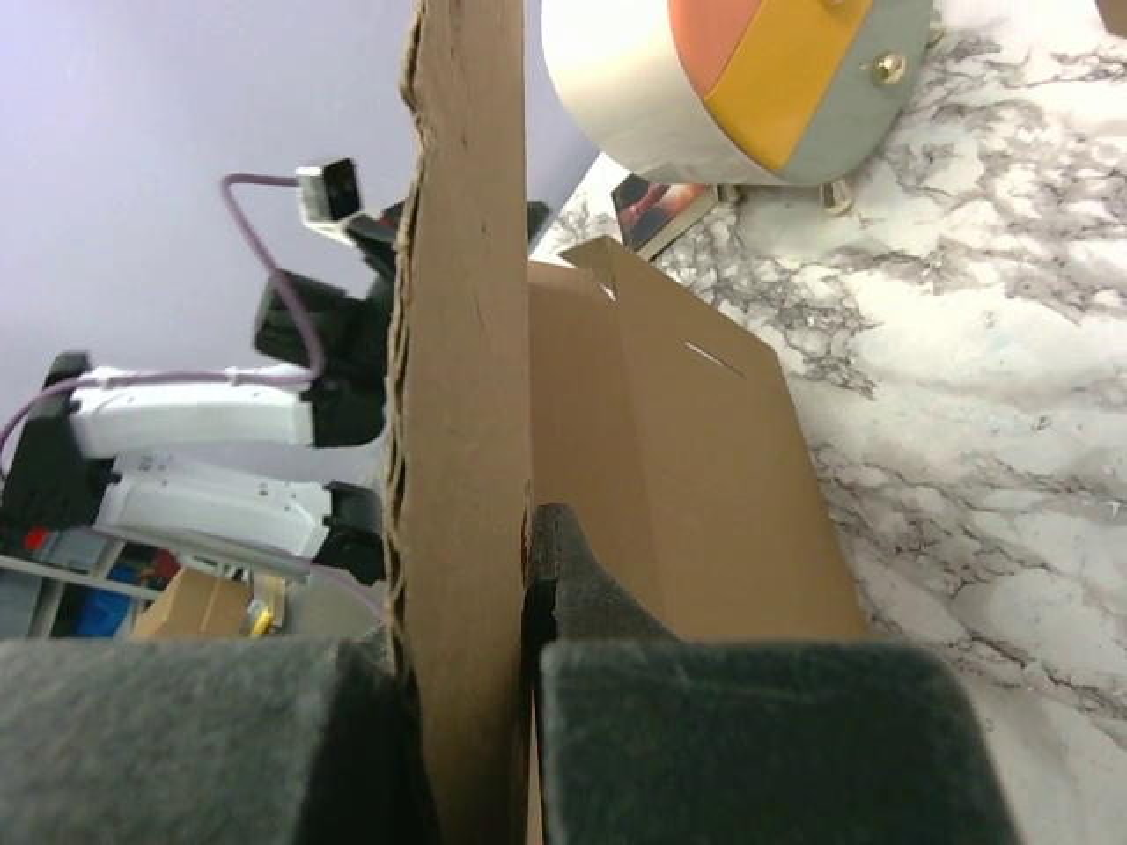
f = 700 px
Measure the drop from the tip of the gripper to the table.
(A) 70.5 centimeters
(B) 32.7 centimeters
(B) 32.7 centimeters

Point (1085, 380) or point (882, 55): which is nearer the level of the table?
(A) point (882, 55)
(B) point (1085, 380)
(B) point (1085, 380)

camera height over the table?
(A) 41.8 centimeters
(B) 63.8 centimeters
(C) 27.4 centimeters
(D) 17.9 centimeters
(A) 41.8 centimeters

